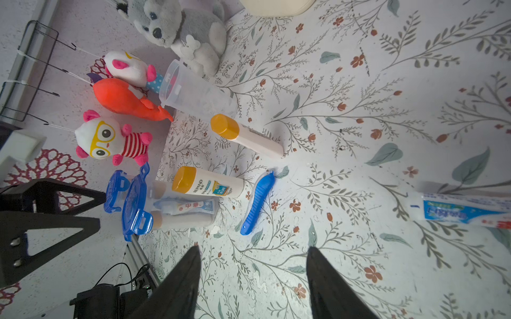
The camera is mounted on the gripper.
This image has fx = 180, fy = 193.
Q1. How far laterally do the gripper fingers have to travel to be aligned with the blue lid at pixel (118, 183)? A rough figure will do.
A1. Left 12 in.

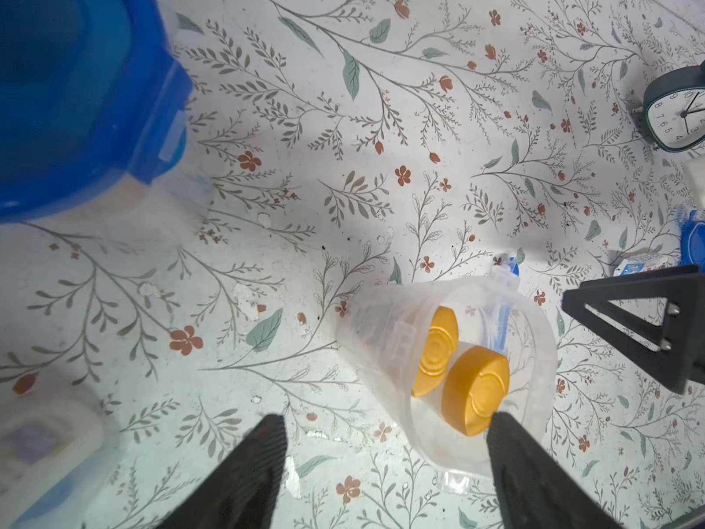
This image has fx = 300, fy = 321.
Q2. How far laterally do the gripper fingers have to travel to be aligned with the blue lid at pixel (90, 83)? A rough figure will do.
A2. Left 3 in.

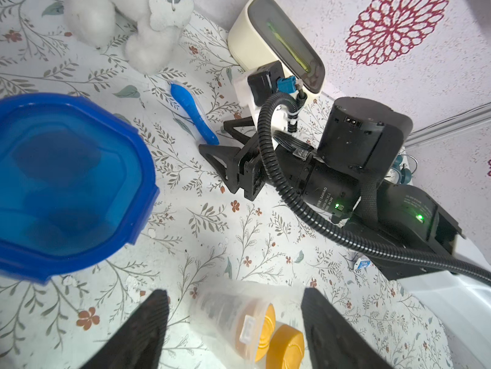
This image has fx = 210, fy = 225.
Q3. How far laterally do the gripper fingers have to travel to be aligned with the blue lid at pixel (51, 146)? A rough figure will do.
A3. Left 4 in.

